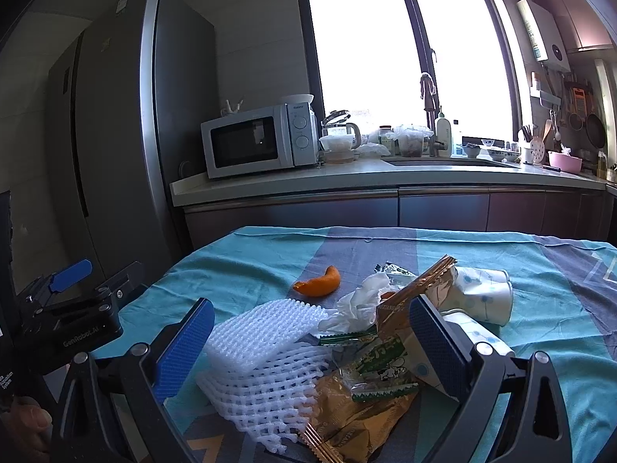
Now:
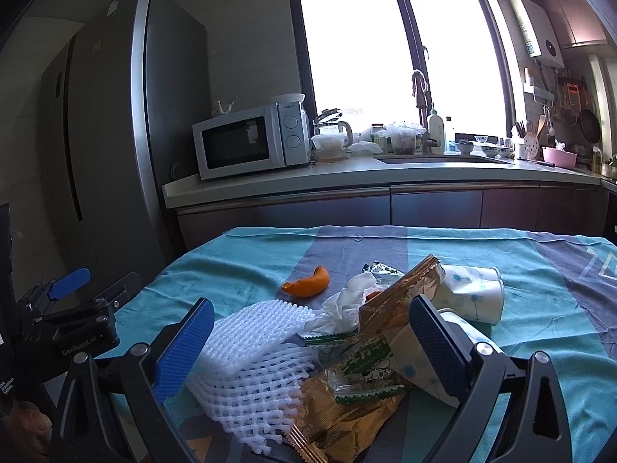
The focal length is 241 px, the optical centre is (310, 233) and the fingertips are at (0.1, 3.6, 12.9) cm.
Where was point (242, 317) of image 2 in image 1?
[255, 315]
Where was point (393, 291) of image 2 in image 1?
[411, 290]
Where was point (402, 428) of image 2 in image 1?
[414, 426]
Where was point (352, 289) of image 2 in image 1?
[366, 289]
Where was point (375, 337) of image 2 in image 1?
[391, 335]
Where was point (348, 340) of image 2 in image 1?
[363, 339]
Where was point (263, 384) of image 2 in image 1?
[277, 382]
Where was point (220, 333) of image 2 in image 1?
[233, 331]
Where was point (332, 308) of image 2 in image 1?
[346, 308]
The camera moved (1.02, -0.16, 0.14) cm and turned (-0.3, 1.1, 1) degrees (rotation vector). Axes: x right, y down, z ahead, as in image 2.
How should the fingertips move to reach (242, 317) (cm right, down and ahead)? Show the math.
Same point in image 1: (255, 315)
Lens distortion: too large to triangulate
Depth by eye ≈ 22.0 cm
Right of the camera ≈ -6.7 cm
Down from the camera ≈ 8.3 cm
Offset = (right, down, depth) − fingertips = (-6.7, 8.3, 22.0) − (0.1, 3.6, 12.9) = (-6.8, 4.7, 9.1) cm
Would the fingertips close on that exact spot? no
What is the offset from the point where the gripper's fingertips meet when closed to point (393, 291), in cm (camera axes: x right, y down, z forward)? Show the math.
Same point in image 1: (411, 290)
Lens distortion: too large to triangulate
Depth by eye ≈ 14.1 cm
Right of the camera ≈ 5.1 cm
Down from the camera ≈ 3.6 cm
Offset = (right, down, depth) − fingertips = (5.1, 3.6, 14.1) − (0.1, 3.6, 12.9) = (5.0, 0.0, 1.2) cm
Would the fingertips close on that exact spot? no
